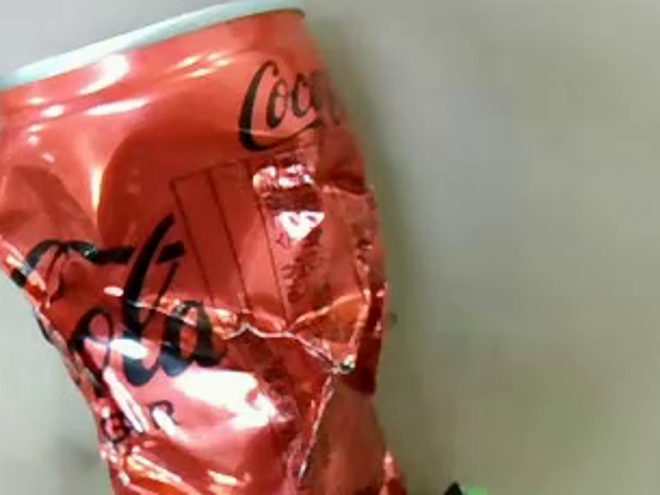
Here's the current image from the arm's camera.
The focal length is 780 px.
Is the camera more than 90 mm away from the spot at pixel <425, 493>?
yes
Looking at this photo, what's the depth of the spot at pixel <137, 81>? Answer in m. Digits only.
0.092
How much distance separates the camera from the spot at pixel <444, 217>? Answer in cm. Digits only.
13.8
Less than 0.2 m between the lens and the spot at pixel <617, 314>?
yes
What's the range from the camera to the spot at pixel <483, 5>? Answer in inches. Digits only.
5.1
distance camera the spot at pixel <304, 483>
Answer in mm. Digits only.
104
